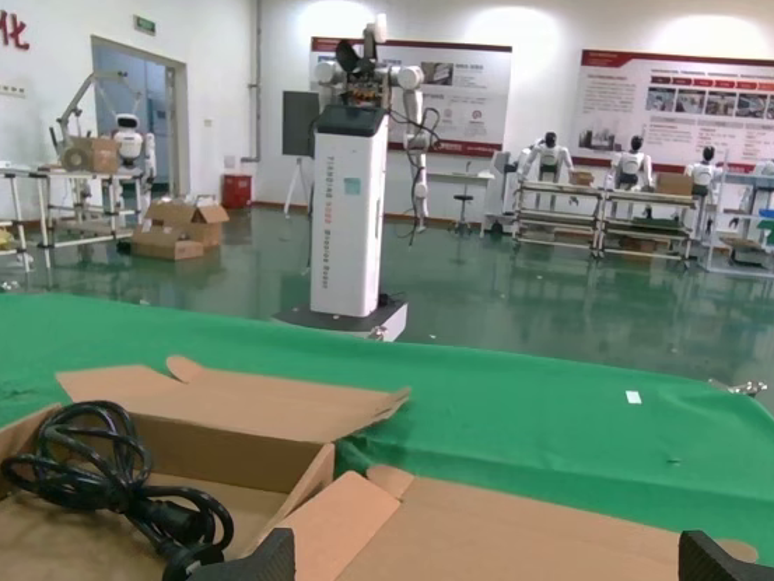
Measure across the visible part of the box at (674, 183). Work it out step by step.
True size ≈ 39.3 cm
Edge pixels: (656, 182), (692, 185)
Size in pixels = sqrt((692 - 656)^2 + (185 - 182)^2) = 36 px
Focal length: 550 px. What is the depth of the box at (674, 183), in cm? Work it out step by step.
Depth = focal length * true size / size in pixels = 550 * 39.3 / 36 = 600.4 cm
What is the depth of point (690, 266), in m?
5.975
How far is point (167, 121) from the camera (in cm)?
613.4
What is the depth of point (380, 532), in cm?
39.4
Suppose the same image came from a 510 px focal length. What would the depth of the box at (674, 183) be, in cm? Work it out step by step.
Depth = focal length * true size / size in pixels = 510 * 39.3 / 36 = 556.8 cm
